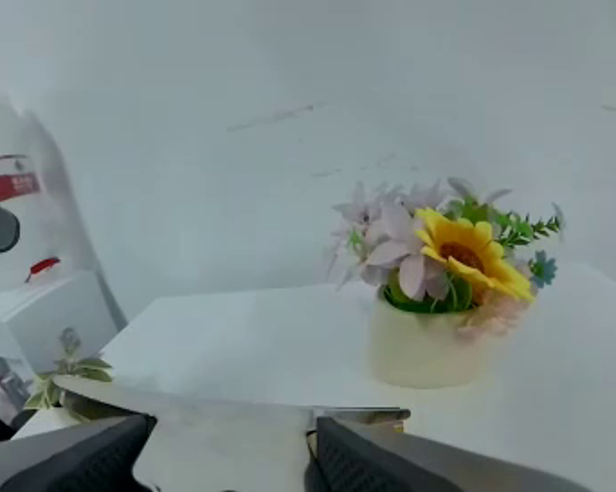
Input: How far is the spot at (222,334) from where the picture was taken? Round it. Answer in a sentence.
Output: The distance between the camera and the spot at (222,334) comes out to 14 inches.
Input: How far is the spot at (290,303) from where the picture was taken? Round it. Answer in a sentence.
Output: The distance between the camera and the spot at (290,303) comes out to 17 inches.
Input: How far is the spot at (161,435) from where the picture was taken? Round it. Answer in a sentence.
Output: The distance between the camera and the spot at (161,435) comes out to 3 inches.
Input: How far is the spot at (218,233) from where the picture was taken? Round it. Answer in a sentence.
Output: The distance between the camera and the spot at (218,233) comes out to 21 inches.
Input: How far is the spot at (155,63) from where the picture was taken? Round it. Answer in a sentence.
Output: The distance between the camera and the spot at (155,63) comes out to 18 inches.
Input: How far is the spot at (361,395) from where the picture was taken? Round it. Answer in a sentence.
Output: The distance between the camera and the spot at (361,395) comes out to 10 inches.
